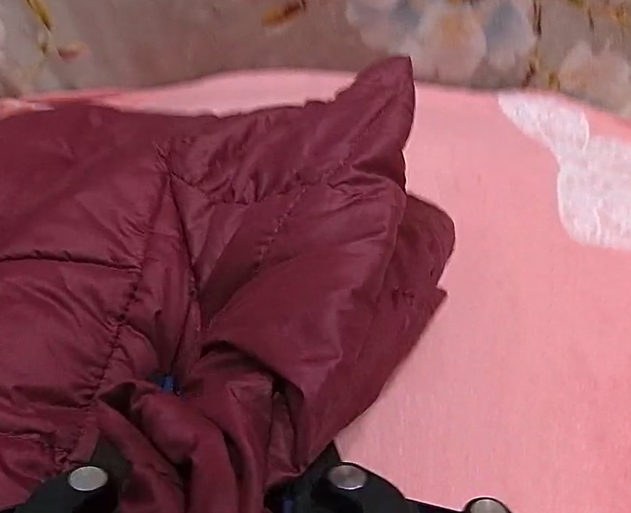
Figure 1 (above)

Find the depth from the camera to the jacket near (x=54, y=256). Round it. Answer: 0.12 m
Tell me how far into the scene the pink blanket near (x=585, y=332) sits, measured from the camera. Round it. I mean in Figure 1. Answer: 0.22 m
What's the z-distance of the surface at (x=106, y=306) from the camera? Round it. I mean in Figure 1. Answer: 0.11 m
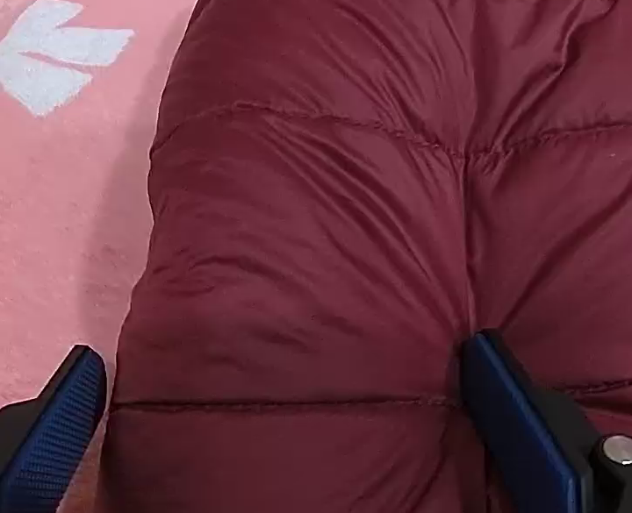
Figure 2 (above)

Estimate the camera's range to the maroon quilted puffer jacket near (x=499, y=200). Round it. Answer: 0.11 m
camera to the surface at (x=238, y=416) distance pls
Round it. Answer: 0.09 m
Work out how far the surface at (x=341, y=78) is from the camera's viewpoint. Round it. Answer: 0.11 m
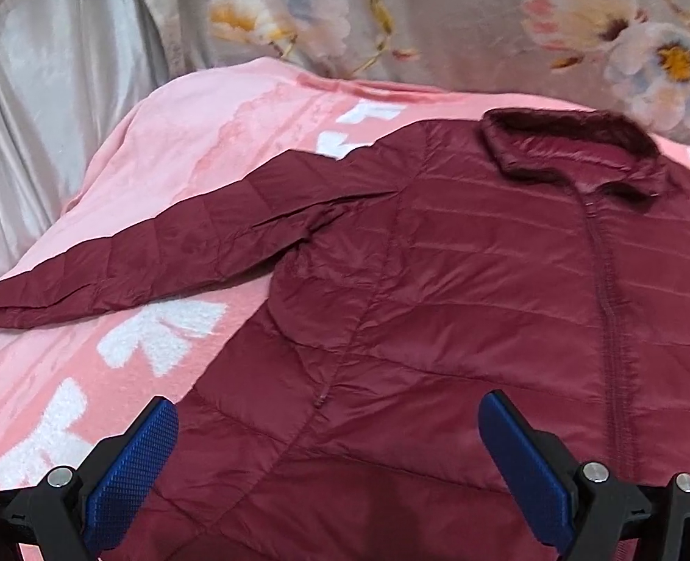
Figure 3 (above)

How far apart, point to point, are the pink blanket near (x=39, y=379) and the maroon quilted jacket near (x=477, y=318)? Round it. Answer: 0.35 m
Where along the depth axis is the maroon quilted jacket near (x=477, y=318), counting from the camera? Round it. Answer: 0.23 m
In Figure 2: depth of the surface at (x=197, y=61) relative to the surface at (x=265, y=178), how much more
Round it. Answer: 0.02 m
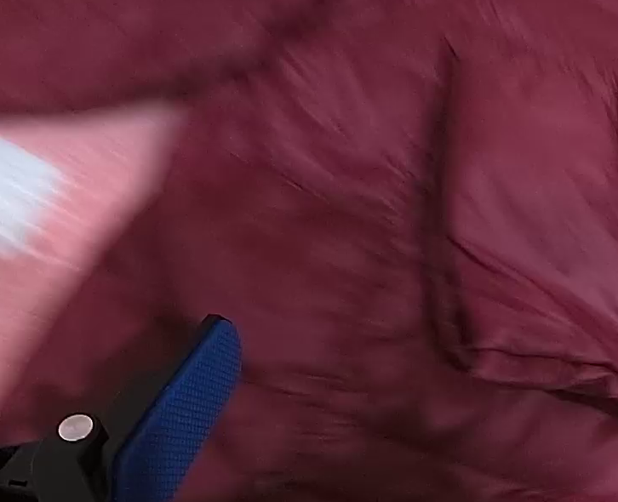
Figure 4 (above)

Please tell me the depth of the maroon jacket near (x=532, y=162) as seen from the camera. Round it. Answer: 0.17 m
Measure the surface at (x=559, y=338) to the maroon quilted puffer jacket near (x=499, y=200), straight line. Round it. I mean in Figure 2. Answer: 0.03 m
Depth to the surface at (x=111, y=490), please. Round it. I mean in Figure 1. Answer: 0.07 m
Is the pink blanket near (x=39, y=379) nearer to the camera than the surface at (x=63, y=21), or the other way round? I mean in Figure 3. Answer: The pink blanket near (x=39, y=379)
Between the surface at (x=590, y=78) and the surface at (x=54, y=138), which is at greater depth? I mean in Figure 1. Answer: The surface at (x=590, y=78)
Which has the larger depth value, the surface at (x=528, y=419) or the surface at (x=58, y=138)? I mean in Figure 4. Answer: The surface at (x=58, y=138)
